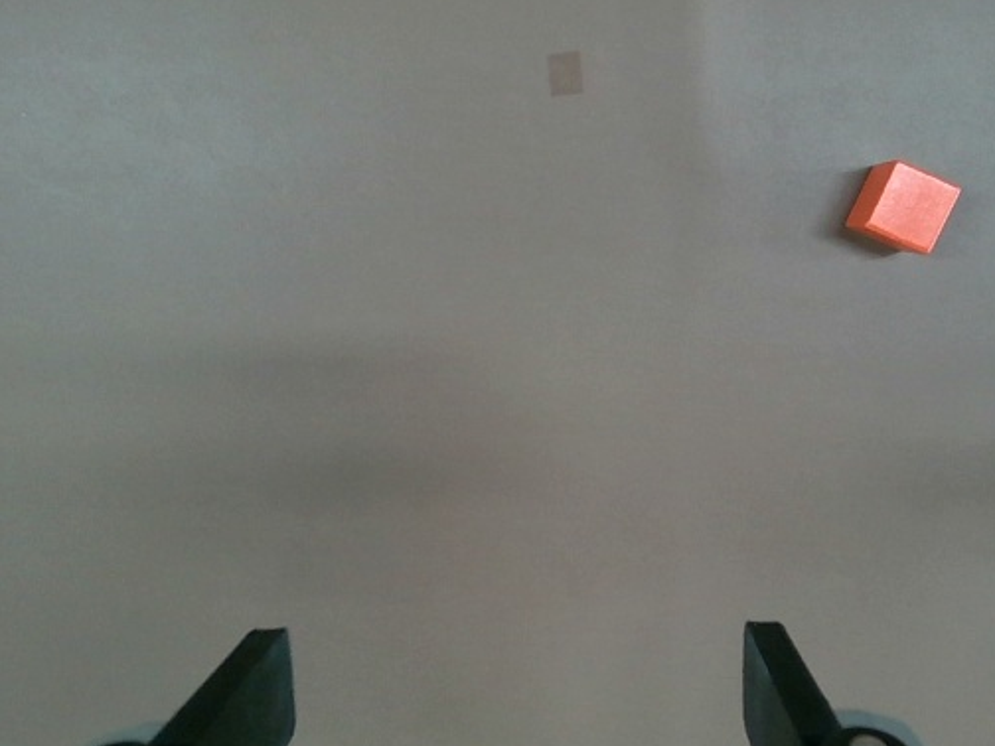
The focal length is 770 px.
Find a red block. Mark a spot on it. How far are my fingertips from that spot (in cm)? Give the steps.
Where the fingertips would meet: at (522, 639), depth: about 16.4 cm
Red block: at (905, 204), depth: about 51.7 cm
Ahead = object depth - fingertip depth = 51.7 - 16.4 = 35.3 cm
Right of the fingertips: about 23.7 cm
Down from the fingertips: about -16.1 cm
Straight-line distance = sqrt(ahead^2 + right^2 + down^2) = sqrt(35.3^2 + 23.7^2 + (-16.1)^2) = 45.5 cm
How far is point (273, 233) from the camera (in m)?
0.583
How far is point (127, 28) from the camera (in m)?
0.561
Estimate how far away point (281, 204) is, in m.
0.579
